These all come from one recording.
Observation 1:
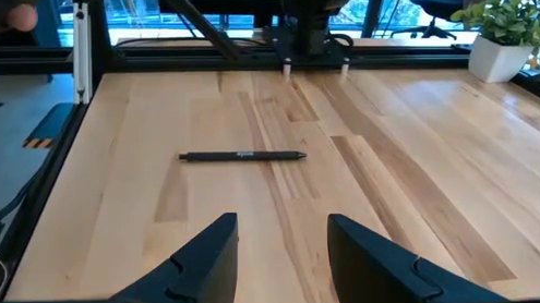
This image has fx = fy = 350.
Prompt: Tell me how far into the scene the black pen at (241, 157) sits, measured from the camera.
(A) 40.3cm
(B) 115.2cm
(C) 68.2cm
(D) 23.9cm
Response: A

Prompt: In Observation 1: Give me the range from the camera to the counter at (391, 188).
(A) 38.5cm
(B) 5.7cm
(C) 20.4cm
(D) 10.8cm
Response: A

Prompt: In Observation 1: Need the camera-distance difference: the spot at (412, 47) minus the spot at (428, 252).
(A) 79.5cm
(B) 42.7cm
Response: B

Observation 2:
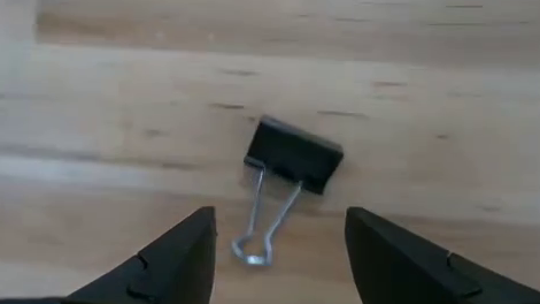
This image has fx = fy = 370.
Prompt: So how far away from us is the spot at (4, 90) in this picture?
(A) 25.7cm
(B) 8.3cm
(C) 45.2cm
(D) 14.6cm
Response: D

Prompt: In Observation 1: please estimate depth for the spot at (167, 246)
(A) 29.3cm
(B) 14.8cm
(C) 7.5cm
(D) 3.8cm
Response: A

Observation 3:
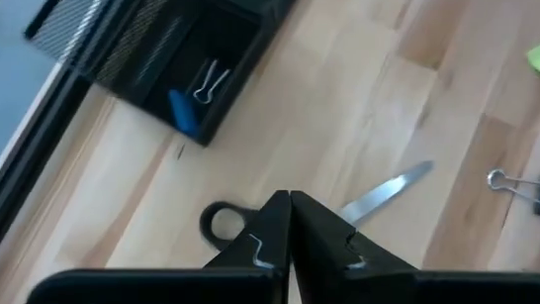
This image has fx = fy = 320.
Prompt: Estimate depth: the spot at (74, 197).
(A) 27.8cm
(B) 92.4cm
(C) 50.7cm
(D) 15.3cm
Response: A

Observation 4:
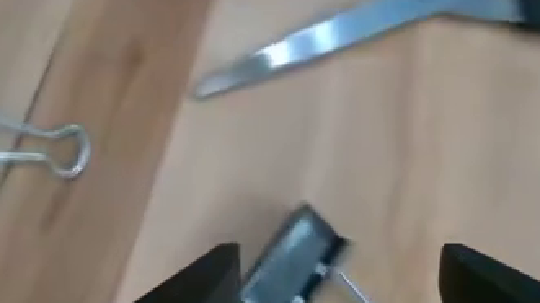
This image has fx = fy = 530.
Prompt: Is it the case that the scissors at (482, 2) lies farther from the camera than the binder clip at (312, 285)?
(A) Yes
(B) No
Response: A

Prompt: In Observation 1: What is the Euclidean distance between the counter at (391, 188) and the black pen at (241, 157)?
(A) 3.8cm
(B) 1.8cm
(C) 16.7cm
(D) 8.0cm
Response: C

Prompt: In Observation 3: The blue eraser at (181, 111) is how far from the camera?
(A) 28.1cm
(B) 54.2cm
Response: A

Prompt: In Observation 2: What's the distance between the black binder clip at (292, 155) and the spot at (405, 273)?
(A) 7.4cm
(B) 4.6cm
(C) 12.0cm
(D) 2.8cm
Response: A

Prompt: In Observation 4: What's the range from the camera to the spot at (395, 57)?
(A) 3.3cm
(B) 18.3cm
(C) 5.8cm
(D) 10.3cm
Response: B

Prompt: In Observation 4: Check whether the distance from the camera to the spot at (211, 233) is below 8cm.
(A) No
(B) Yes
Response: A

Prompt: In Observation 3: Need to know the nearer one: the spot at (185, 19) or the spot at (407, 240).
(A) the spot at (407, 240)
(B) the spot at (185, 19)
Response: A

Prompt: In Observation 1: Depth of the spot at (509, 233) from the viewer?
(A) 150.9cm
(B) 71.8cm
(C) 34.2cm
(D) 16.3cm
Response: C

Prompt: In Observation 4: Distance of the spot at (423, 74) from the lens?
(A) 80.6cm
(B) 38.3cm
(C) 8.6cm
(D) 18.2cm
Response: D

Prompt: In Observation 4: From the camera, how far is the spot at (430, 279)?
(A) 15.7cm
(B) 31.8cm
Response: A

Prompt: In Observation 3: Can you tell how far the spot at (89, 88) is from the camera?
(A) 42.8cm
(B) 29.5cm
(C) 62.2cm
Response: B

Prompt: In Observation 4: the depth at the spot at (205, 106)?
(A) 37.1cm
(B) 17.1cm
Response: B

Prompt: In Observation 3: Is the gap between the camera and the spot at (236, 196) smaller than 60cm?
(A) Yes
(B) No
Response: A

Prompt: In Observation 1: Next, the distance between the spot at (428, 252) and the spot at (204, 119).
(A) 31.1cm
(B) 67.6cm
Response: A

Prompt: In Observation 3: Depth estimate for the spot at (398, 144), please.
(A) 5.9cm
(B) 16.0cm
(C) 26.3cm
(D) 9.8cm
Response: C

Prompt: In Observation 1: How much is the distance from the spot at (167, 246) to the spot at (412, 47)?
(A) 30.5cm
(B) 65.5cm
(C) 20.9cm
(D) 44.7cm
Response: B

